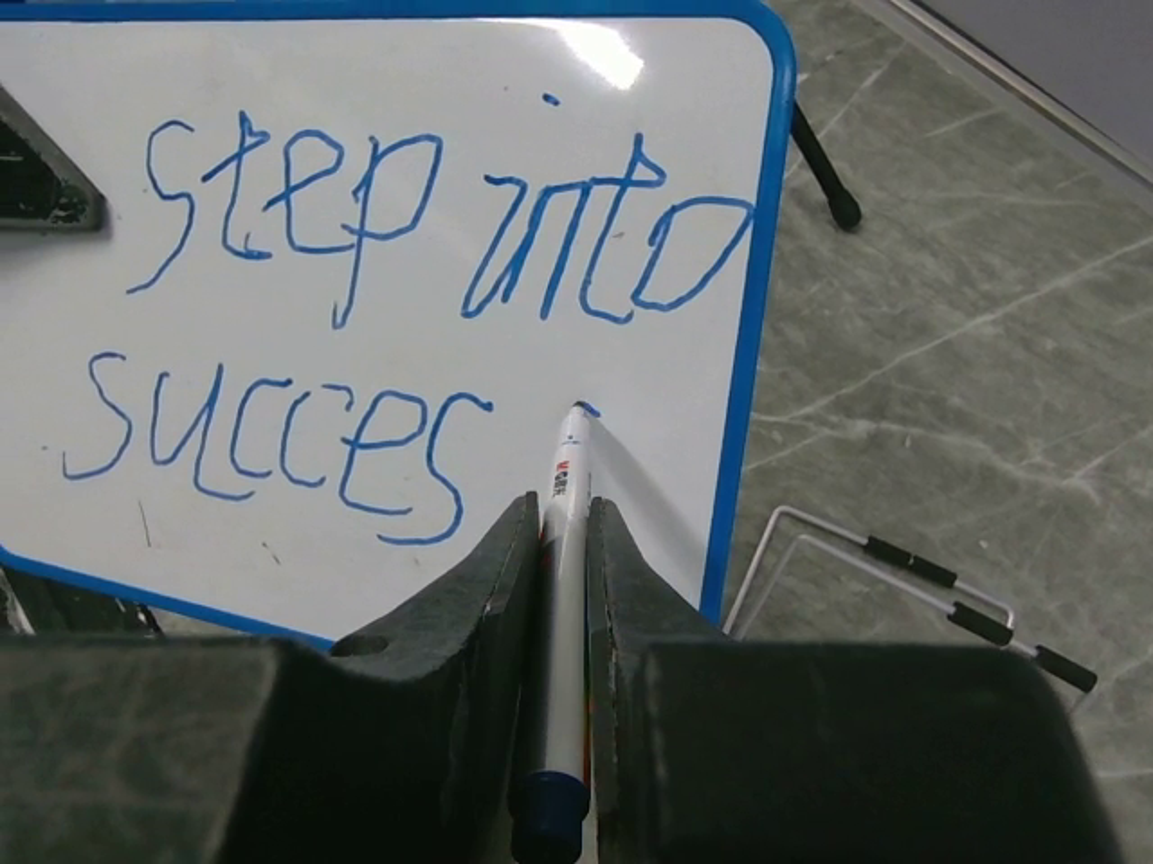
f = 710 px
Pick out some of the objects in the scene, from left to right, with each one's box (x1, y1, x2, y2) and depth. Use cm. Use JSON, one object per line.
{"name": "whiteboard with blue frame", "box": [0, 0, 794, 643], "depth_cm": 22.5}
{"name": "metal frame stand", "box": [722, 506, 1097, 709], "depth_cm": 32.4}

